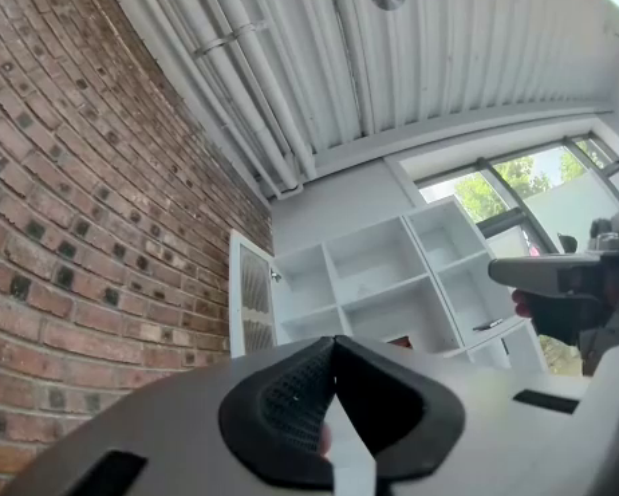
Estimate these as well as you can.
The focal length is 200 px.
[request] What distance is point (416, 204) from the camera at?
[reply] I'd say 1257 millimetres.
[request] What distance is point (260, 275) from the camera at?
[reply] Maybe 869 millimetres.
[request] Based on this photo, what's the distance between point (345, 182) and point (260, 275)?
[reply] Roughly 1070 millimetres.
